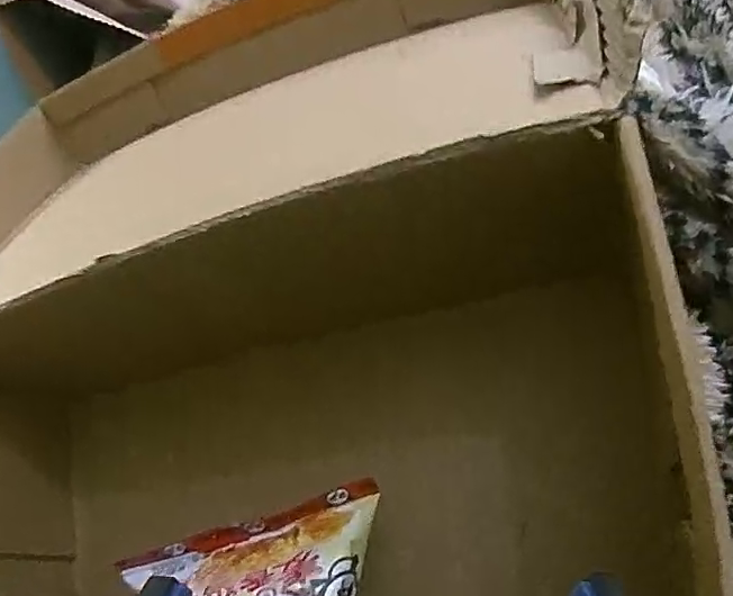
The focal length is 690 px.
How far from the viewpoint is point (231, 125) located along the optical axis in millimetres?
291

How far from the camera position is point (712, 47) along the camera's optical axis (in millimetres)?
251

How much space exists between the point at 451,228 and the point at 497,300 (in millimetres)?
61

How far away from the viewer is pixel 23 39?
2.681 feet

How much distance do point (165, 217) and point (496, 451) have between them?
142mm

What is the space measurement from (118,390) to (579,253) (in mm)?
220

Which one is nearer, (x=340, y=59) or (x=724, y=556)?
(x=724, y=556)

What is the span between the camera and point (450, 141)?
0.176 m

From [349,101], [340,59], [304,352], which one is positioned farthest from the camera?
[340,59]

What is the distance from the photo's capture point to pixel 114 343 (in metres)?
0.267

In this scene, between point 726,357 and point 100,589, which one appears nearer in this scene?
point 726,357

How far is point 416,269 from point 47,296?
0.412 feet

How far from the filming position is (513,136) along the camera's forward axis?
0.169 metres

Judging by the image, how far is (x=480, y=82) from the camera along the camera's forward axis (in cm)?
21.0

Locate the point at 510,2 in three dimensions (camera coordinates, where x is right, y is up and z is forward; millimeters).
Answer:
(67, 143, 306)

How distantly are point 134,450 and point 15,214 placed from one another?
0.144 m

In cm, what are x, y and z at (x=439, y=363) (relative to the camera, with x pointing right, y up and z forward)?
(2.8, -2.5, 26.5)

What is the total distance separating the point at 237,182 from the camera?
214 mm

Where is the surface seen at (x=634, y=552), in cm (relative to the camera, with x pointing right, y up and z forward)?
(9.3, -8.5, 21.4)

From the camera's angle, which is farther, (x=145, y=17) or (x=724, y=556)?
(x=145, y=17)

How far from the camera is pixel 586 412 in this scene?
23.8 cm

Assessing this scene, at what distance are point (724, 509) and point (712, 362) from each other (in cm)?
10.7

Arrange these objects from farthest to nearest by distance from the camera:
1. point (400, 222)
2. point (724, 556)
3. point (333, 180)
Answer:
point (400, 222) → point (333, 180) → point (724, 556)
